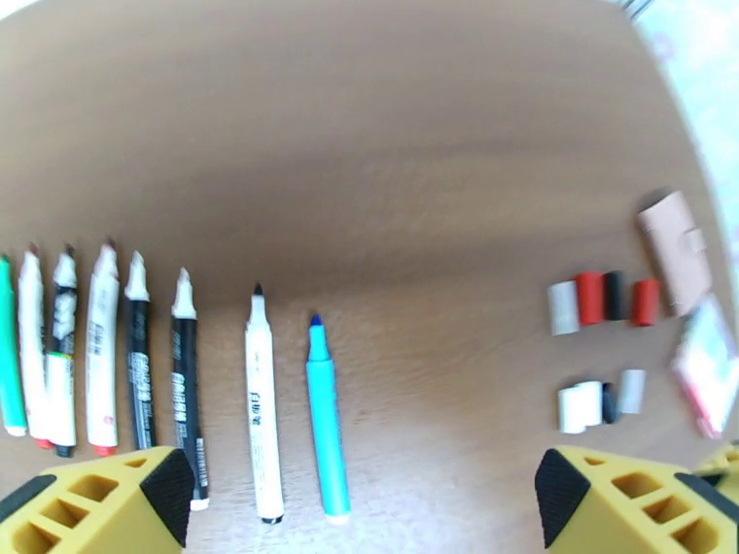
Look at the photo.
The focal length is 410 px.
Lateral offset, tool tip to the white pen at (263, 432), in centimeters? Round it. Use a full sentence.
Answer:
The sideways correction needed to align the end effector with the white pen at (263, 432) is 6 cm left.
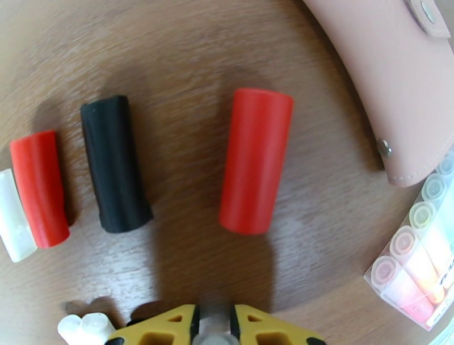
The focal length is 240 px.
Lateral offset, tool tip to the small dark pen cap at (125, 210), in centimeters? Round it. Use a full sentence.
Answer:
The sideways correction needed to align the end effector with the small dark pen cap at (125, 210) is 3 cm left.
